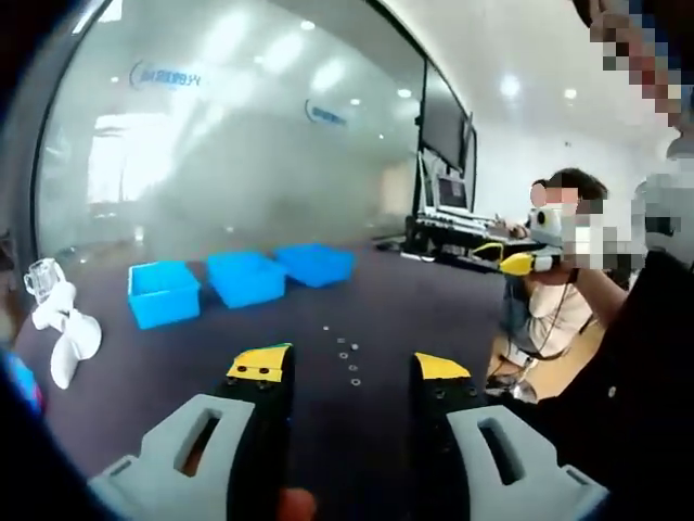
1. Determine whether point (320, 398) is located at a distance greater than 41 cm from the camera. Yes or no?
No
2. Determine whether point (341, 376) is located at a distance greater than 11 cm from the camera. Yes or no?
Yes
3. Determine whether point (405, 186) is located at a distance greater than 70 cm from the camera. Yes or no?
Yes
